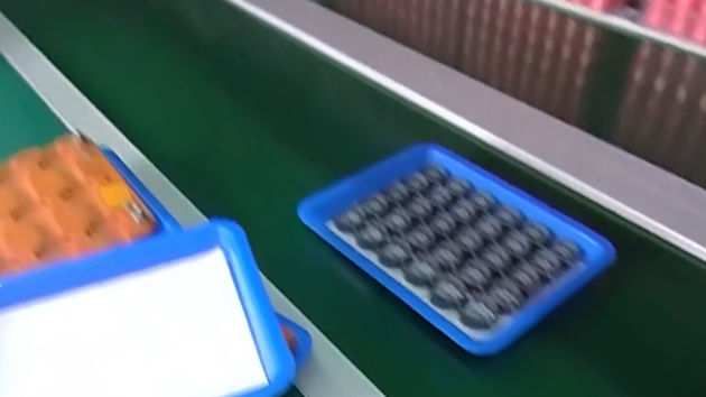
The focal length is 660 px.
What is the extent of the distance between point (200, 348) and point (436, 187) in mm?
252

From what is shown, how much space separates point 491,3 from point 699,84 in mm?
375

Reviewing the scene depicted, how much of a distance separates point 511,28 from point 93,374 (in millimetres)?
890

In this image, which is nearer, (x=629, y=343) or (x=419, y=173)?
(x=629, y=343)

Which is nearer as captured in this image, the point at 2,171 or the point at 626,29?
the point at 2,171

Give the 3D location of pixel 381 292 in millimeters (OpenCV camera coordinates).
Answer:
(28, 92, 657)

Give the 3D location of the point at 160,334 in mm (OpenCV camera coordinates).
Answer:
(-147, 104, 508)

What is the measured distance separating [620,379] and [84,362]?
424 millimetres

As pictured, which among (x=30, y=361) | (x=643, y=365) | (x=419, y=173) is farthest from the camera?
(x=419, y=173)

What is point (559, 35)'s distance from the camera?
3.433ft

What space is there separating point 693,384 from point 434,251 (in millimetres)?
228

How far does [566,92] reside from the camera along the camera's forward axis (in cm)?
108.8

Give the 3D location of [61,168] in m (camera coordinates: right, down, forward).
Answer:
(-0.256, -0.026, 0.582)

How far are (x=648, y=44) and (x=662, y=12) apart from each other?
4.6 centimetres

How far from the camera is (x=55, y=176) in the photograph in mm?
583

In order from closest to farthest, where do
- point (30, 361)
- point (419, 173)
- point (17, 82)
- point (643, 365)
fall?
point (30, 361), point (643, 365), point (419, 173), point (17, 82)

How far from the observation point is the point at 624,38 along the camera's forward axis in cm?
96.9

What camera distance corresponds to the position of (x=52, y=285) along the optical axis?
0.46m

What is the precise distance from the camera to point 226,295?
0.51 metres

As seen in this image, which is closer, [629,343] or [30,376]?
[30,376]

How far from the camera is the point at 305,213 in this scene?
561 mm

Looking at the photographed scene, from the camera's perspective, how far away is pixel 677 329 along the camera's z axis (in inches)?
20.90

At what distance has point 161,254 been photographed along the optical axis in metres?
0.48
